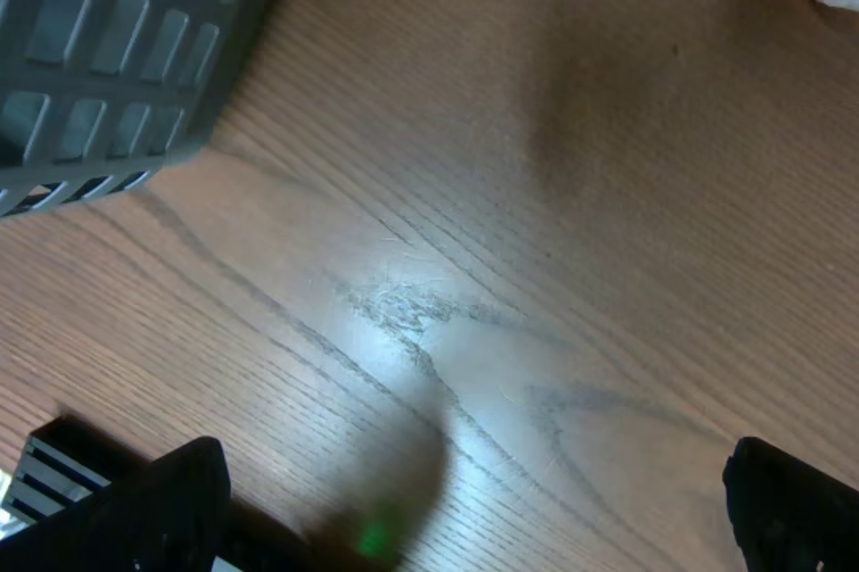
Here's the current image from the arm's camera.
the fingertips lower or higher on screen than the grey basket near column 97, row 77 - Lower
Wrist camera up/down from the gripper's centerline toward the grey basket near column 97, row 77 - Up
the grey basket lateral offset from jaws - Left by 11.4 cm
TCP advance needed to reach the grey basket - 9.9 cm
